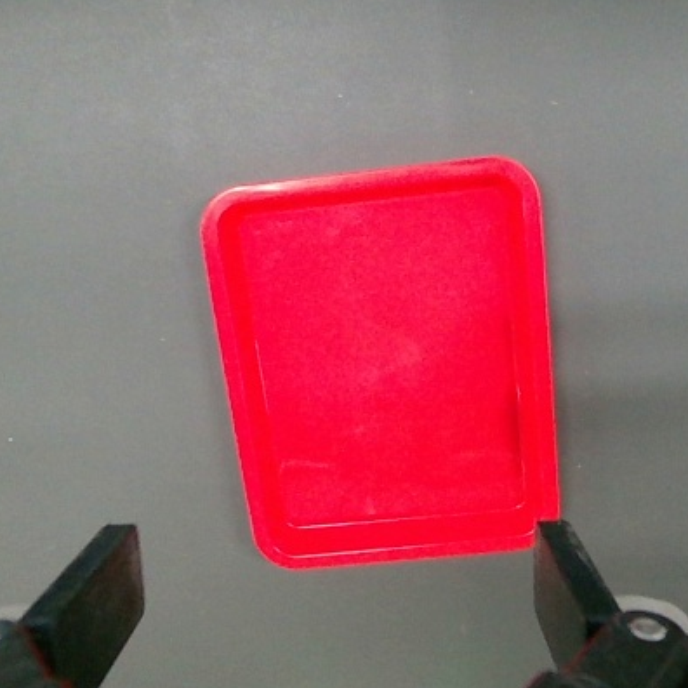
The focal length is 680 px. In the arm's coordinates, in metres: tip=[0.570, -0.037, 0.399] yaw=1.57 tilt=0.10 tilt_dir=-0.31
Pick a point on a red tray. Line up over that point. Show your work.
Red tray: at (379, 296)
Where the gripper would land: (385, 296)
Gap right in the image ≈ -0.005 m
Gap up in the image ≈ 0.000 m
Image right, in the arm's axes = (cos(yaw), sin(yaw)) = (cos(1.57), sin(1.57)) = (0.001, 1.000)
Image up, in the arm's axes = (-sin(yaw), cos(yaw)) = (-1.000, 0.001)
Move = gap right × image right + gap up × image up = -0.005 × (0.001, 1.000) + 0.000 × (-1.000, 0.001) = (0.000, -0.005) m
Target = tip + move = (0.570, -0.037) + (0.000, -0.005) = (0.570, -0.042) m
Length of the move = √(0.000² + (-0.005)²) = 0.005 m
Lined up before the move (within 0.02 m)? 0.005 < 0.02, so yes
